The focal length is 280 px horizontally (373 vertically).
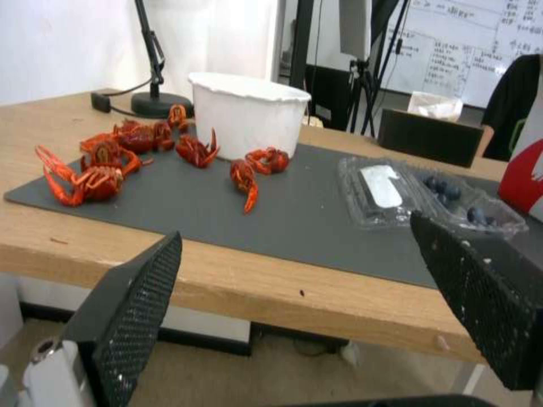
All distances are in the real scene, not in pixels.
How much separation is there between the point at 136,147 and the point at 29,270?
0.706 ft

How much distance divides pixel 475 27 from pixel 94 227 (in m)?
2.90

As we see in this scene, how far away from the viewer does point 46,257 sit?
0.23 meters

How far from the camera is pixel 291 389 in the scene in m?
1.07

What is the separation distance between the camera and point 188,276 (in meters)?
0.23

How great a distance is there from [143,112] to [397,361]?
4.156ft

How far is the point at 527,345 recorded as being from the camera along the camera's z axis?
0.221ft

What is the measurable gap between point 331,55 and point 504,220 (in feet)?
7.95

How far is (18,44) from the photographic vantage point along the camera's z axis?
807 millimetres

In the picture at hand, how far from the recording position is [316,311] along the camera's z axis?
22.9cm

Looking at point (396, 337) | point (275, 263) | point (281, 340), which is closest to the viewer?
point (396, 337)

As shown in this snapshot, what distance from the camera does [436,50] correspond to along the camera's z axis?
2.29m

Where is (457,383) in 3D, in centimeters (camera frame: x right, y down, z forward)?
(72.2, 51.3, 106.3)

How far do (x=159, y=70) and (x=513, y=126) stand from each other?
1950 millimetres

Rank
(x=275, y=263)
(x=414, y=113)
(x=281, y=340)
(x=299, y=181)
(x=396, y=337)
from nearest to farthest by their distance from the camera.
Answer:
(x=396, y=337) < (x=275, y=263) < (x=299, y=181) < (x=414, y=113) < (x=281, y=340)

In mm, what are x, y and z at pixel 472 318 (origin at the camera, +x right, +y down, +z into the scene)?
(63, 26, 86)

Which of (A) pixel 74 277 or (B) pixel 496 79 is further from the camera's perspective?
(B) pixel 496 79

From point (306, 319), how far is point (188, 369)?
3.254 ft

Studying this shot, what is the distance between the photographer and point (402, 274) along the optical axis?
11.00 inches

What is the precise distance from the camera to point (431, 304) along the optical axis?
0.821 ft

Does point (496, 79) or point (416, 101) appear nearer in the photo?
point (416, 101)

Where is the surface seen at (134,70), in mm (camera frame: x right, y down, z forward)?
(-406, -304, 817)
